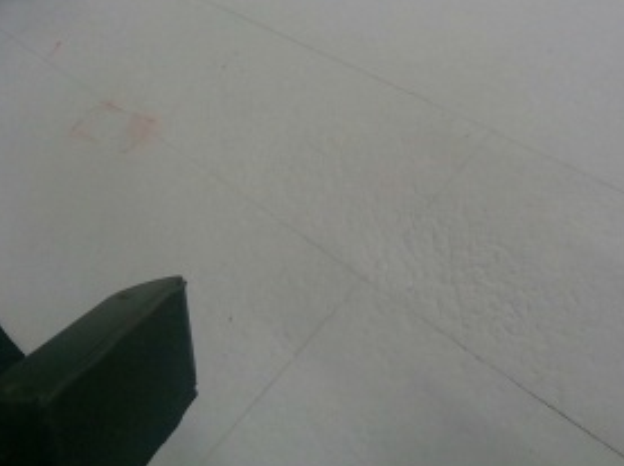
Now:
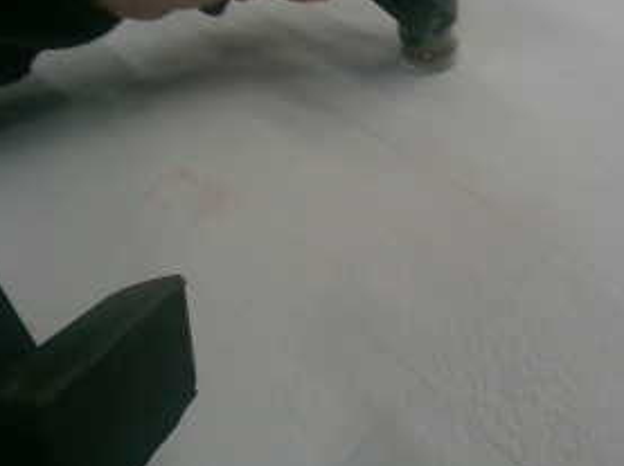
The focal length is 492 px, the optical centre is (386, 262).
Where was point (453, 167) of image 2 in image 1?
[387, 67]
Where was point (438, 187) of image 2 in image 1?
[371, 89]
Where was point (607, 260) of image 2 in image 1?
[546, 139]
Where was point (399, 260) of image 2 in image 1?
[334, 163]
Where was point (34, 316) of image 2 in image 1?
out of view
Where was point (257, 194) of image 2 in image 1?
[186, 117]
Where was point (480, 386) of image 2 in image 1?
[421, 274]
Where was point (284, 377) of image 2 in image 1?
[223, 289]
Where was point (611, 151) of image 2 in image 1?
[550, 33]
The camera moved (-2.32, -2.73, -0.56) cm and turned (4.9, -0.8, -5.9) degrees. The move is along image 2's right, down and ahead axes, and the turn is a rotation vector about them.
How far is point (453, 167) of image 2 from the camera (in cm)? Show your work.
Match in image 1: (387, 67)
Lens distortion: small
Corrected for the turn = (387, 67) rotated by (-4.9, 0.8, 5.9) degrees = (411, 116)
Shift in y = 116 - 167 = -51 px
Pixels from centre = 116 - 262 = -146 px
Depth = (focal length × move down - pixels from centre × move ahead) / shift = (492 × (-2.73) - (-146) × (-0.56)) / (-51) = (-1343.16 - 81.76) / (-51) = -1424.92 / (-51) = 27.9 cm
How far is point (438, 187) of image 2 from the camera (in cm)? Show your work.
Match in image 1: (371, 89)
Lens distortion: small
Corrected for the turn = (371, 89) rotated by (-4.9, 0.8, 5.9) degrees = (393, 135)
Shift in y = 135 - 187 = -52 px
Pixels from centre = 135 - 262 = -127 px
Depth = (focal length × move down - pixels from centre × move ahead) / shift = (492 × (-2.73) - (-127) × (-0.56)) / (-52) = (-1343.16 - 71.12) / (-52) = -1414.28 / (-52) = 27.2 cm
